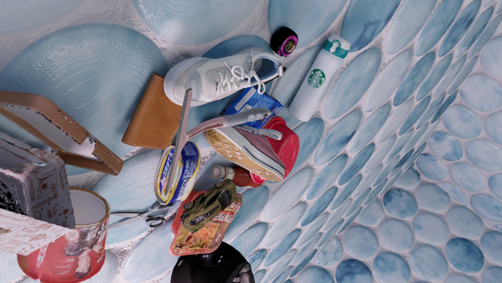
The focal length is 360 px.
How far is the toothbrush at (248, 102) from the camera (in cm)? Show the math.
Opposite edges: (220, 114), (283, 106)
Physical size across the view ≈ 14.3 cm
Apparent size = √((283 - 220)² + (114 - 106)²) = 64 px
Depth = focal length × physical size / apparent size = 360 × 14.3 / 64 = 80.4 cm
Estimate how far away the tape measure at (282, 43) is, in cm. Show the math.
Opposite edges: (273, 51), (294, 31)
Physical size across the view ≈ 5.9 cm
Apparent size = √((294 - 273)² + (51 - 31)²) = 29 px
Depth = focal length × physical size / apparent size = 360 × 5.9 / 29 = 73.2 cm
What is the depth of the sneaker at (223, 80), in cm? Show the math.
Opposite edges: (163, 88), (282, 64)
Physical size across the view ≈ 21.8 cm
Apparent size = √((282 - 163)² + (88 - 64)²) = 121 px
Depth = focal length × physical size / apparent size = 360 × 21.8 / 121 = 64.9 cm
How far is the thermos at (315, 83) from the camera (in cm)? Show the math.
Opposite edges: (342, 37), (297, 119)
Physical size across the view ≈ 23.5 cm
Apparent size = √((342 - 297)² + (119 - 37)²) = 94 px
Depth = focal length × physical size / apparent size = 360 × 23.5 / 94 = 90.0 cm
